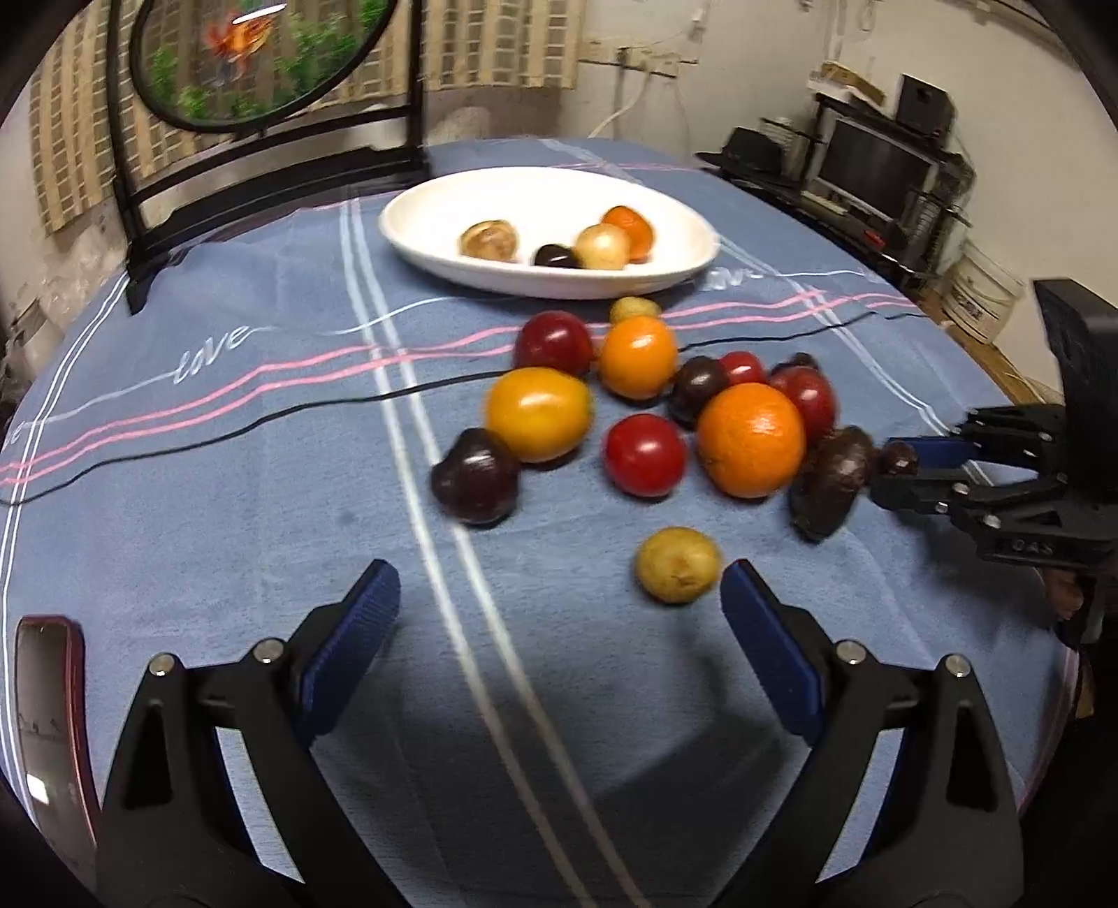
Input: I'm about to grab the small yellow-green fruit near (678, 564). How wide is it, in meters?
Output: About 0.026 meters.
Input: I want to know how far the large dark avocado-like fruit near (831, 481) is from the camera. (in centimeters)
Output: About 13.6 centimeters.
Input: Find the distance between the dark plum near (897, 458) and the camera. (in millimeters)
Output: About 167 millimeters.
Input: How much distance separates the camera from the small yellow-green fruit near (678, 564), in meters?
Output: About 0.125 meters.
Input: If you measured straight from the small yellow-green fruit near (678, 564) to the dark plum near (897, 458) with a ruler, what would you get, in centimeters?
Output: About 14.3 centimeters.
